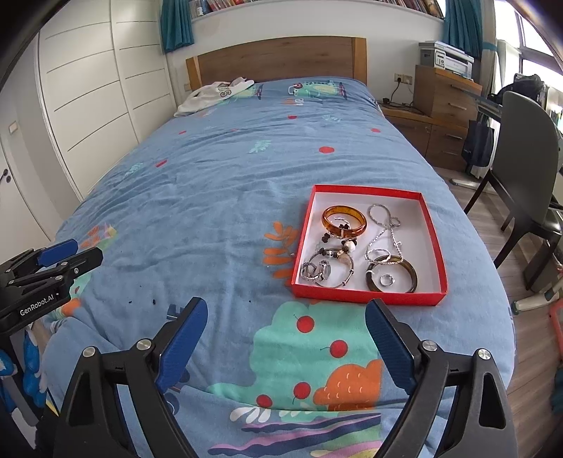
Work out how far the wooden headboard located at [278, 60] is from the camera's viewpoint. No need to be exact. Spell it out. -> one hundred thirty-two centimetres
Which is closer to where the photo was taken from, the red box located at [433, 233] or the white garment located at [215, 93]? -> the red box
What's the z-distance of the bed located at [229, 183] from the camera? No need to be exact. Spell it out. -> forty-seven centimetres
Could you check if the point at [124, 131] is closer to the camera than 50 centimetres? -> no
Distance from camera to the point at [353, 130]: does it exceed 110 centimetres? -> no
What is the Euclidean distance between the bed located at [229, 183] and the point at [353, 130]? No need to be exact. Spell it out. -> fifty-one centimetres
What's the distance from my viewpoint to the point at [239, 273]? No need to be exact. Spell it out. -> thirty-one centimetres
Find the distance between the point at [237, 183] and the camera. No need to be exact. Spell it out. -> forty-seven centimetres
